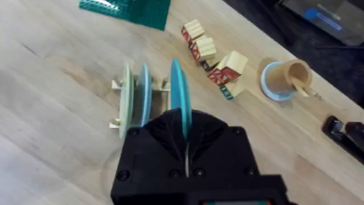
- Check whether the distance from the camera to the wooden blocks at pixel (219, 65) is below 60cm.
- Yes
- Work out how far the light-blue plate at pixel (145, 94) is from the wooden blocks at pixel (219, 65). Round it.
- 15cm or so.
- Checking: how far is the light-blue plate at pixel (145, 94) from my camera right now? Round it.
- About 27cm from the camera.
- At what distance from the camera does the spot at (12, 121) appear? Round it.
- It's about 34cm away.
